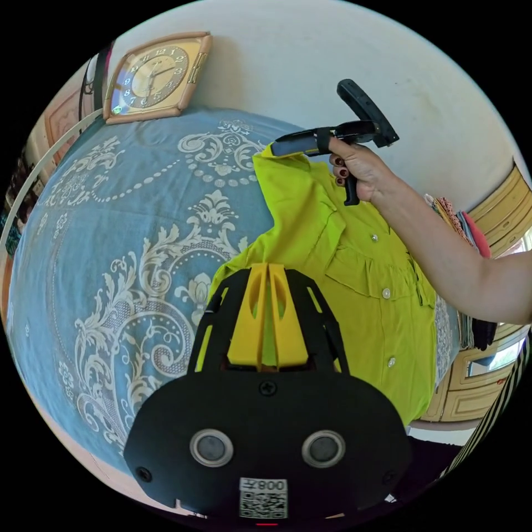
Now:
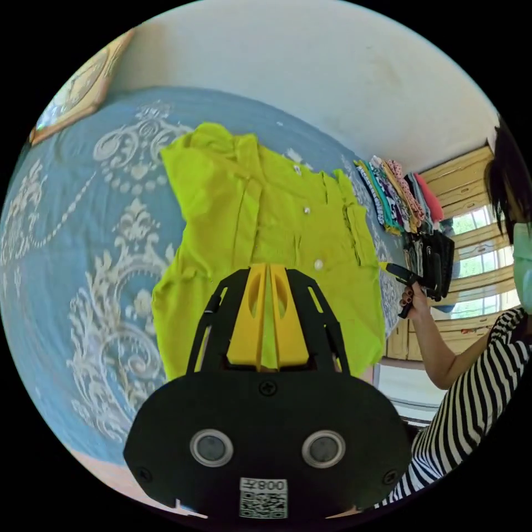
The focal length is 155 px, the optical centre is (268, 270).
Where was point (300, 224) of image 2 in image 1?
[369, 249]
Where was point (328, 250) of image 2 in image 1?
[395, 281]
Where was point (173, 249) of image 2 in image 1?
[247, 241]
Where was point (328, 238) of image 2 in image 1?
[394, 268]
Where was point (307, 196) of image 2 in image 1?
[374, 225]
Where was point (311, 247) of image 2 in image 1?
[379, 274]
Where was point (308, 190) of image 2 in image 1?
[374, 220]
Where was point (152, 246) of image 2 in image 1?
[226, 234]
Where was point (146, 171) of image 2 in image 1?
[229, 171]
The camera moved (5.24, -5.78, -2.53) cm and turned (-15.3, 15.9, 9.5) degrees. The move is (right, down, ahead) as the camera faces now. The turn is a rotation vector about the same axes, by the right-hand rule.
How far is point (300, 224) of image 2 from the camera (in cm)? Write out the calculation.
In image 1: (369, 249)
Lens distortion: too large to triangulate
Estimated depth ≈ 37.3 cm
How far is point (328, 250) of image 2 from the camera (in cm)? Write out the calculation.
In image 1: (395, 281)
Lens distortion: too large to triangulate
Estimated depth ≈ 41.2 cm
